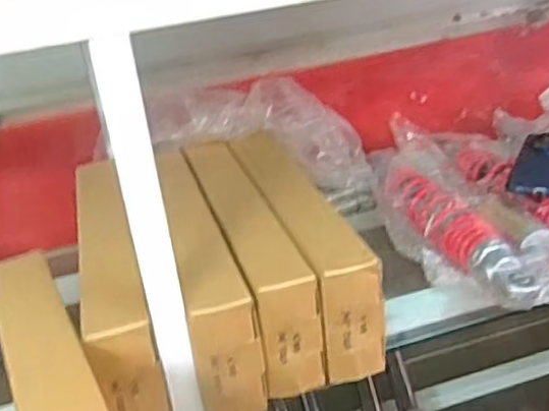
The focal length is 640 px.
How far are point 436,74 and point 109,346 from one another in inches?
30.68

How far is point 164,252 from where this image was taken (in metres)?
0.474

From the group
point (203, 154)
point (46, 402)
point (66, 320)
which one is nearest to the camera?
point (46, 402)

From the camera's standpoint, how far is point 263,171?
0.725 metres

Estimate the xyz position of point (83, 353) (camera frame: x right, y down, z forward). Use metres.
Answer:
(-0.140, 0.108, 0.468)

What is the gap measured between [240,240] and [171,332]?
0.409 ft

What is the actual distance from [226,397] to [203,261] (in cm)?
11.6

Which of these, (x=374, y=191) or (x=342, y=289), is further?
(x=374, y=191)

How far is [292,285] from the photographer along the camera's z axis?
51.8 cm

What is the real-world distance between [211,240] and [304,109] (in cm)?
30.4

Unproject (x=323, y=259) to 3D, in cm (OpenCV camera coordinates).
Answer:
(4.1, 4.6, 54.1)

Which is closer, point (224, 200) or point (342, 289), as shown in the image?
point (342, 289)

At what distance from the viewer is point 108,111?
1.382 feet

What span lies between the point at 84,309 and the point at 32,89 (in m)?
0.470

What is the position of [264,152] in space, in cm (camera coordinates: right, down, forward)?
(-1.2, -6.5, 78.2)

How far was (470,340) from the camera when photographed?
1.138m

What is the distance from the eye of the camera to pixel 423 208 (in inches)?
29.50

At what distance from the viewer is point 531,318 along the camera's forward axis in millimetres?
1160

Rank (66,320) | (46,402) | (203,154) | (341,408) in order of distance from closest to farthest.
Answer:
(46,402) < (66,320) < (203,154) < (341,408)

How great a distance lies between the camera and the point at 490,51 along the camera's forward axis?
3.541 feet

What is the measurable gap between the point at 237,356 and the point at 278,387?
2.28 inches

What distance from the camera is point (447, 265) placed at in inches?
26.85

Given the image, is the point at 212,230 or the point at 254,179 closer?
the point at 212,230
